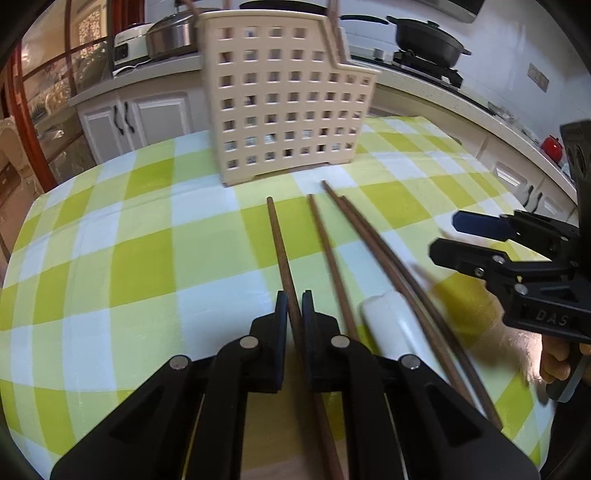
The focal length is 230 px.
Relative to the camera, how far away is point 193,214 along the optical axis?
173 mm

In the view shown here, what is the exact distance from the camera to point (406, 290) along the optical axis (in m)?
0.141

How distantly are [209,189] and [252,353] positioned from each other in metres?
0.163

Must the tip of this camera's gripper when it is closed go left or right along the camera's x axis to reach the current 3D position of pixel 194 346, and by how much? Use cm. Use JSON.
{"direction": "left", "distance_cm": 5.7}

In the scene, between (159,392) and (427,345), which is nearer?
(159,392)

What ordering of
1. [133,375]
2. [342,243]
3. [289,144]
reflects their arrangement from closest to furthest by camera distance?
[133,375] < [342,243] < [289,144]

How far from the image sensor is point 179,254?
14.9cm

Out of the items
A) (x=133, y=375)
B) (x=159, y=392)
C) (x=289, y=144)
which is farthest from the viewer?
(x=289, y=144)

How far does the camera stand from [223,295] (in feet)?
0.437

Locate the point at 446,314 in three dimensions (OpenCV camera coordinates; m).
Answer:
(0.110, 0.052, 0.133)

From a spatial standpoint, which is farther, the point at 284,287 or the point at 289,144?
the point at 289,144

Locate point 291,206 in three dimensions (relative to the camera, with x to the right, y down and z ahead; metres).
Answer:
(-0.002, -0.030, 0.186)

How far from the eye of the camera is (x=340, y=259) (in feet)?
0.514

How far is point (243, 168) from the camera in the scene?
0.615ft

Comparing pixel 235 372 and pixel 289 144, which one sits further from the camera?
pixel 289 144

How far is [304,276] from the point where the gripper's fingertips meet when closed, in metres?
0.022

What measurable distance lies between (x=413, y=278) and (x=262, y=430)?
0.454 feet

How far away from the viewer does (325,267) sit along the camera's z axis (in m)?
0.152

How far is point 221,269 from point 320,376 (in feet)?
0.332

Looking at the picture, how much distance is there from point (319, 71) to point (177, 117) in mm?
620

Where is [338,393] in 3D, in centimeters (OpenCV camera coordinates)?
(2.3, 8.1, 10.1)

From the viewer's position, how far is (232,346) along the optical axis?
73mm

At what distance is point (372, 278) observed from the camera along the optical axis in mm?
149

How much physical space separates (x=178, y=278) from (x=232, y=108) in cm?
12.5

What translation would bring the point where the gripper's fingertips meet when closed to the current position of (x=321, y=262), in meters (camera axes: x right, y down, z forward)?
(0.018, -0.022, 0.024)

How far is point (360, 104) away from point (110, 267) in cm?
25.7

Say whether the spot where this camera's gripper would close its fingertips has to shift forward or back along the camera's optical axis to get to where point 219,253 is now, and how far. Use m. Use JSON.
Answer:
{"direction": "forward", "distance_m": 0.022}
